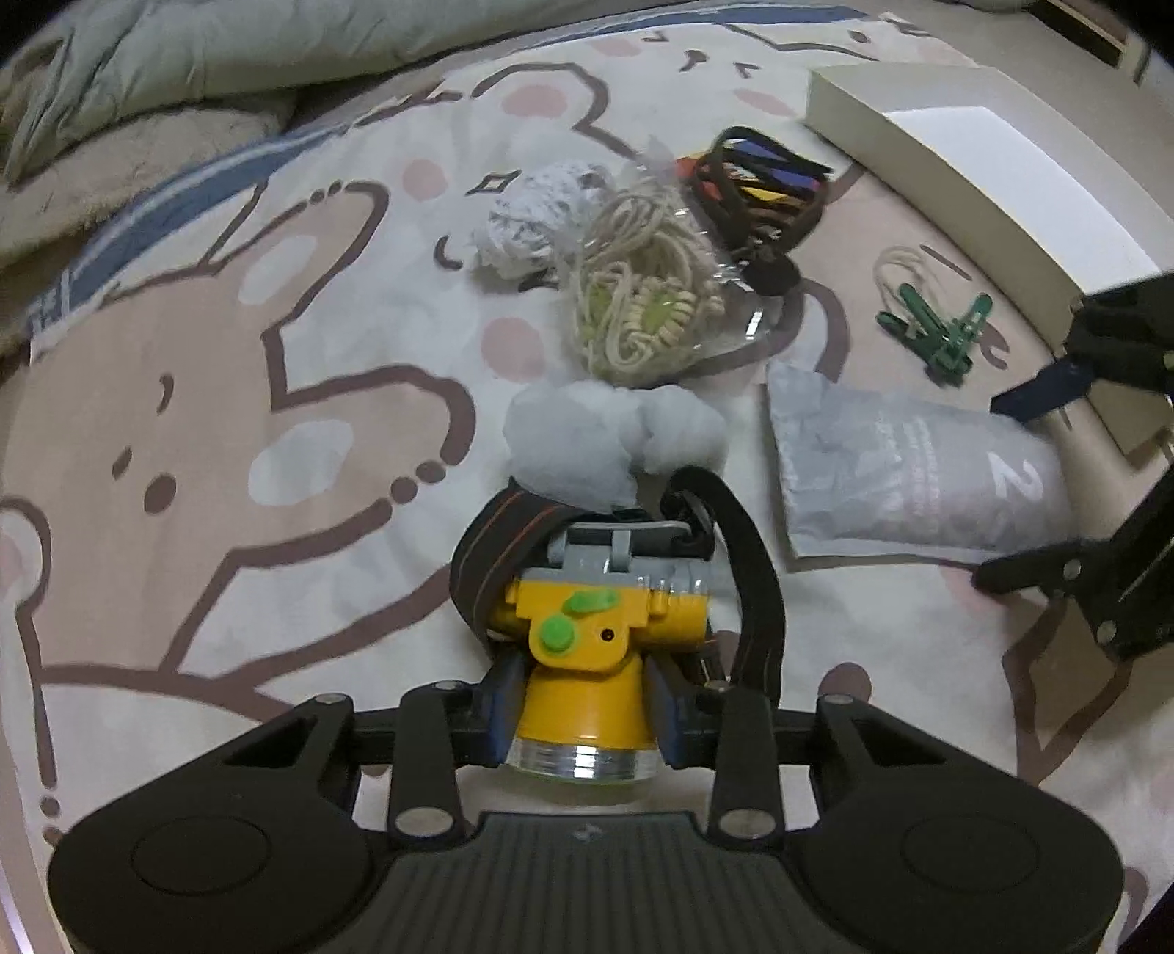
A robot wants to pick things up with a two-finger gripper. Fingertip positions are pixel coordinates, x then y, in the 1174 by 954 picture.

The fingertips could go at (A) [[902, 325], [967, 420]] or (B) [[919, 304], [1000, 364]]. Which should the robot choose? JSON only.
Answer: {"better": "B", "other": "finger_hits_object"}

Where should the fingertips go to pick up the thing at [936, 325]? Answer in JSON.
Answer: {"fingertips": [[889, 344], [994, 320]]}

